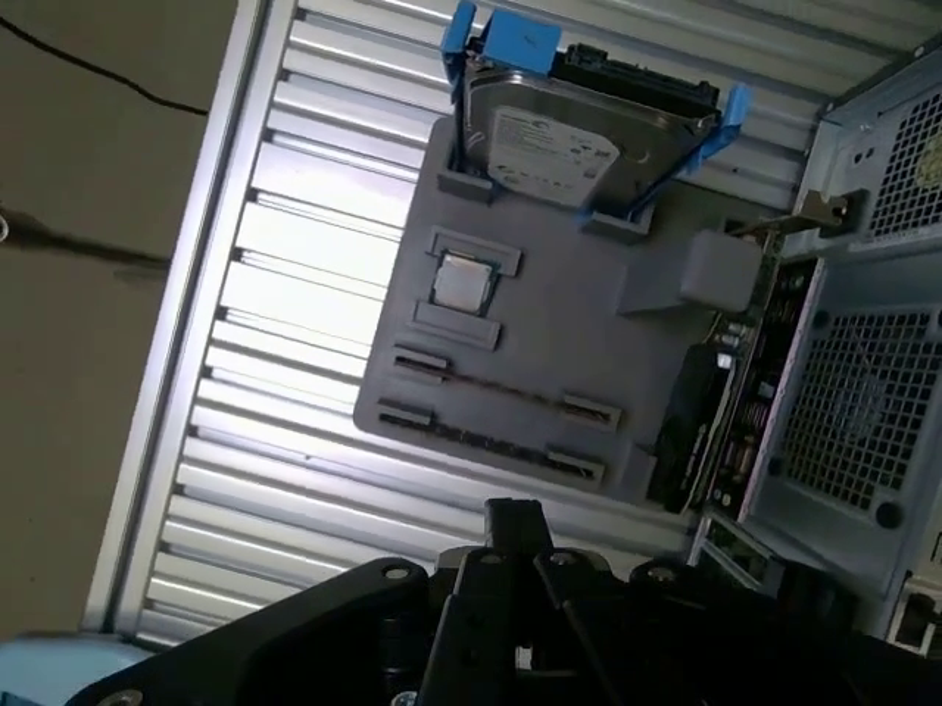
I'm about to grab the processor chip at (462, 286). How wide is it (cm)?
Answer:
3.4 cm
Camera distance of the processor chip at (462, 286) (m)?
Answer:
0.359 m
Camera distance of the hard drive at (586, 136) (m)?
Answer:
0.251 m
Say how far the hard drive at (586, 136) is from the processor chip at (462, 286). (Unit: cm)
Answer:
13.2 cm
